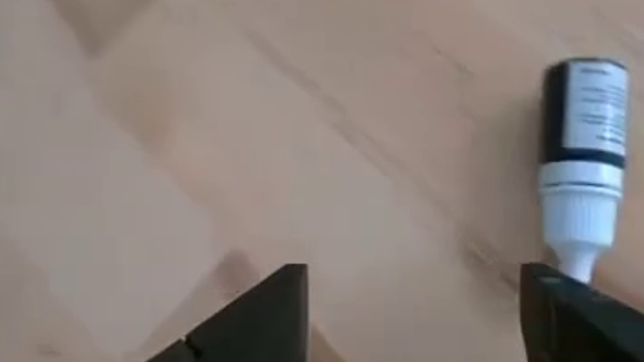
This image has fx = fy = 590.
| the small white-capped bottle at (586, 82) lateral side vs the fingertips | right |
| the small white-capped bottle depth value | 5 in |
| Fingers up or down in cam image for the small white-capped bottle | up |
